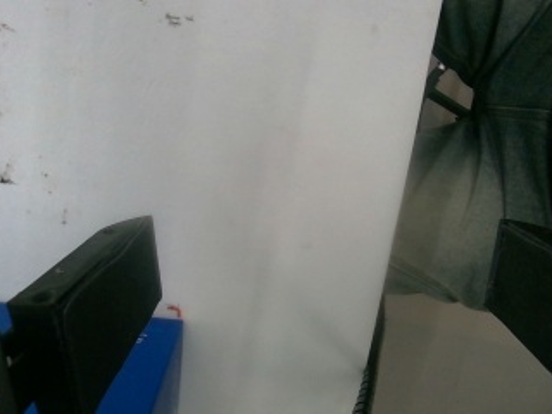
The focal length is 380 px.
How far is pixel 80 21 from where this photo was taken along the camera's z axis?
222mm

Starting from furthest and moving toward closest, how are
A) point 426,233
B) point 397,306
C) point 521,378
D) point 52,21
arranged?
point 521,378 > point 397,306 > point 426,233 > point 52,21

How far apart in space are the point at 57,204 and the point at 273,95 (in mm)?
155

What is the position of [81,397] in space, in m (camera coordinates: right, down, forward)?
(-0.035, 0.034, 0.068)

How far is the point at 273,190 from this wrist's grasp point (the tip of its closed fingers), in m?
0.139

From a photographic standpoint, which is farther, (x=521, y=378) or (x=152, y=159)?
(x=521, y=378)

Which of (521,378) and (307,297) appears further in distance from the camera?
(521,378)

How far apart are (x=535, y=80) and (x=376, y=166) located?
23.7 centimetres

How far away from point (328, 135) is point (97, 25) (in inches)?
6.07

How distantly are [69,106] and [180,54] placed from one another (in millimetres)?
75

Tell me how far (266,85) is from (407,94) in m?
0.093

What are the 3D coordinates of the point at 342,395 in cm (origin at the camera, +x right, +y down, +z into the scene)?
(5.2, 14.6, 28.8)

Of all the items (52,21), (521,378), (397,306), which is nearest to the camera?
(52,21)

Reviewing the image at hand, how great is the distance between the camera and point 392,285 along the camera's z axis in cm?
40.6

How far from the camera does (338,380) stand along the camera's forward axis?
284 millimetres

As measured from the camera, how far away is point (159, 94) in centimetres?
23.3

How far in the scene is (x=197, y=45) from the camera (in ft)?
0.750

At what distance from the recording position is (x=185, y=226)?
9.89 inches

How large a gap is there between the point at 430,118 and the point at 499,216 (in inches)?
20.57

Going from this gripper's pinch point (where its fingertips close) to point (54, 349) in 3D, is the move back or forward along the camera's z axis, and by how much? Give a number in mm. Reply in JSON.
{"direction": "back", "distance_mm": 50}

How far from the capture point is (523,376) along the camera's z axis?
3.582 ft

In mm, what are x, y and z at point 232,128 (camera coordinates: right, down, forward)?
(-28, -50, 240)

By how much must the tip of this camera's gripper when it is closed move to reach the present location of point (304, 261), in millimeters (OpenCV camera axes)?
(8, 30, 149)

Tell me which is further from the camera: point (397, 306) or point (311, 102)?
point (397, 306)

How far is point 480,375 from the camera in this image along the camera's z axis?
3.546 feet

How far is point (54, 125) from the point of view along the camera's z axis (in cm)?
23.3

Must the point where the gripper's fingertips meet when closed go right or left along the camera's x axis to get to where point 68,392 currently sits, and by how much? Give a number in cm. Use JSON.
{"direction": "left", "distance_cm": 4.9}
